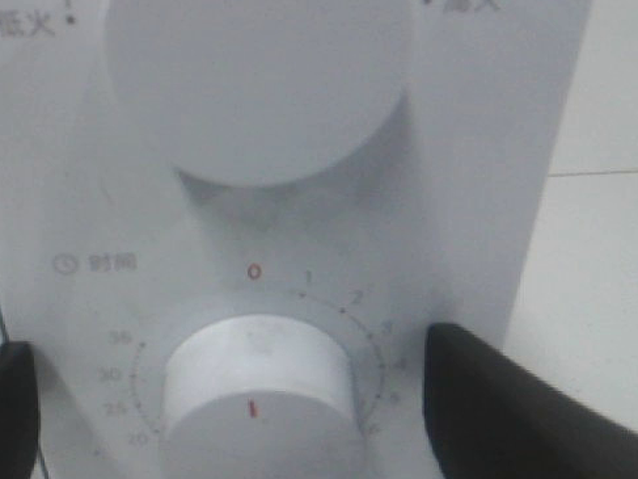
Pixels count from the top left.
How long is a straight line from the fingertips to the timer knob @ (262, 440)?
0.5 inches
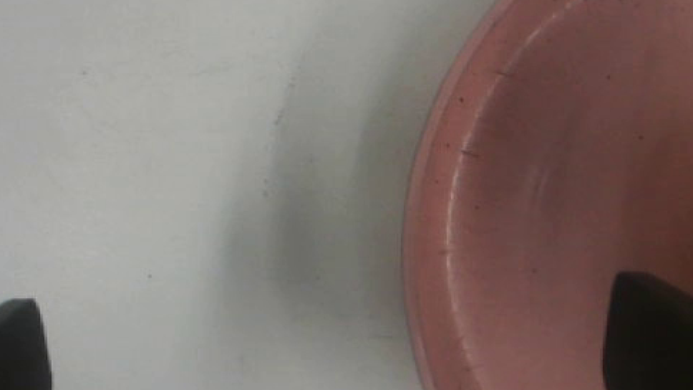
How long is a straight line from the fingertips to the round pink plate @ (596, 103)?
5.0 inches
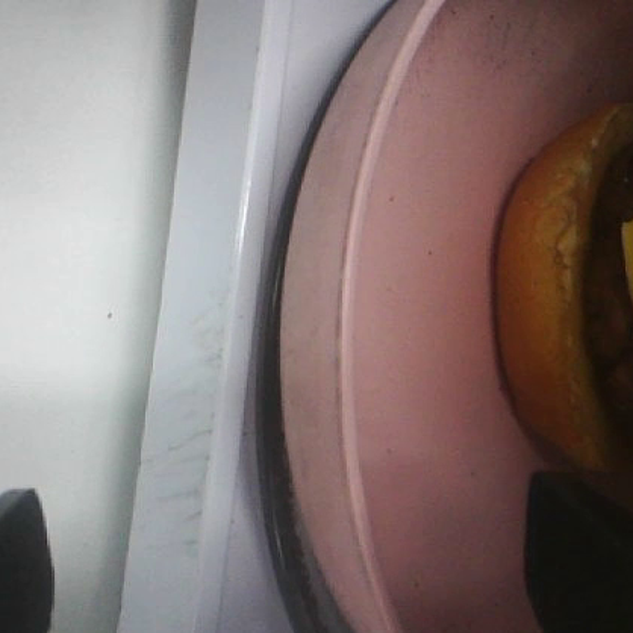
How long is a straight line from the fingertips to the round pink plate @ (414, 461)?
3.3 inches
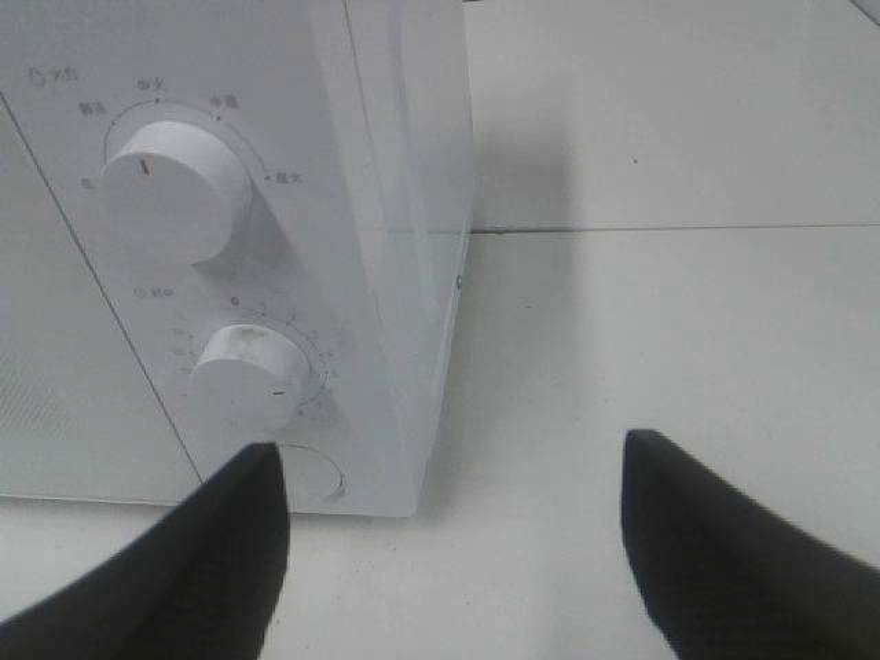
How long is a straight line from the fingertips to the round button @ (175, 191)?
4.5 inches
